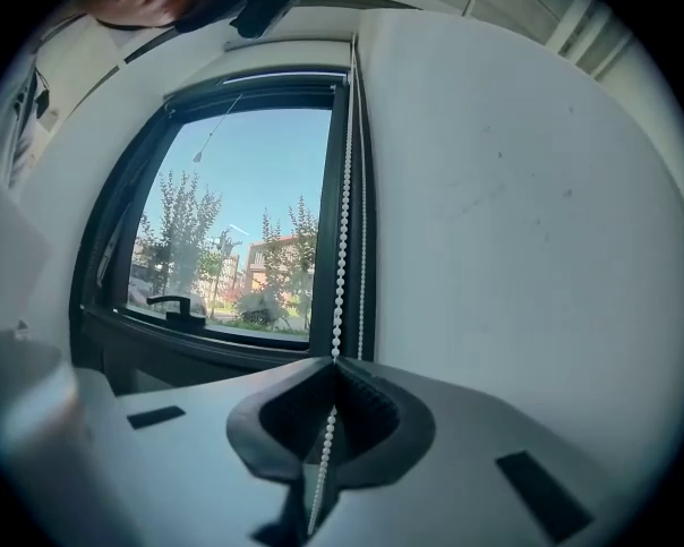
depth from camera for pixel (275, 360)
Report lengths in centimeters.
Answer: About 22 centimeters.
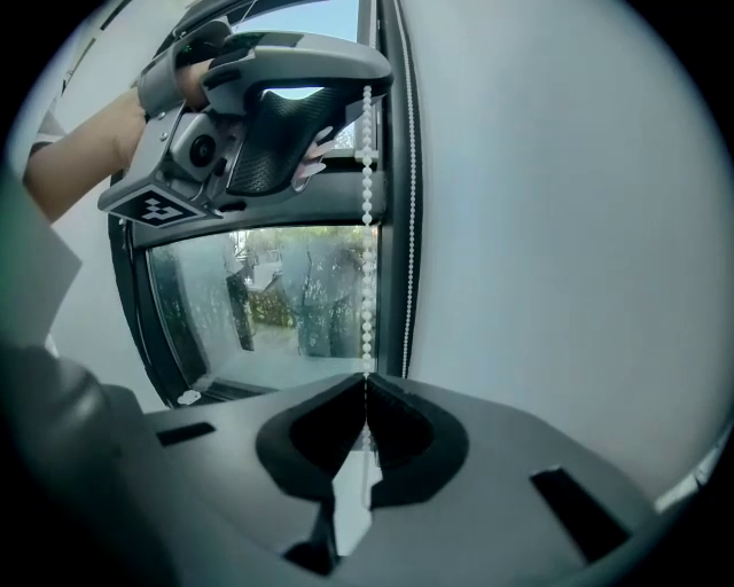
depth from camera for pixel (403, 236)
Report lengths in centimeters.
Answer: About 19 centimeters.
